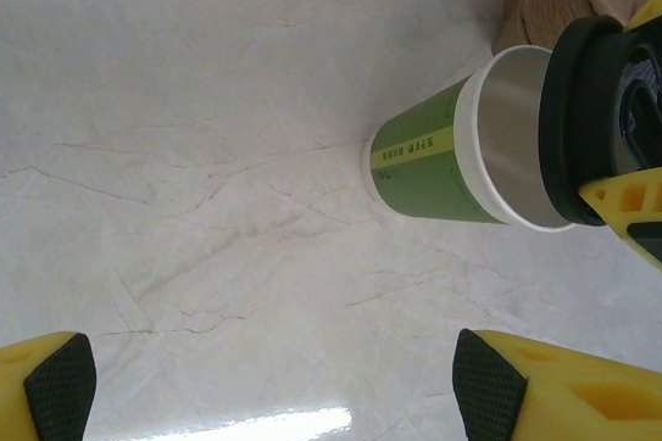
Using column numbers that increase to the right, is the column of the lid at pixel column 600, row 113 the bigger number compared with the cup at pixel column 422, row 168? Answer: Yes.
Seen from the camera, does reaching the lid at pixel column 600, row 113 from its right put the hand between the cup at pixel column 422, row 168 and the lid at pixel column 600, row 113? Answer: No.
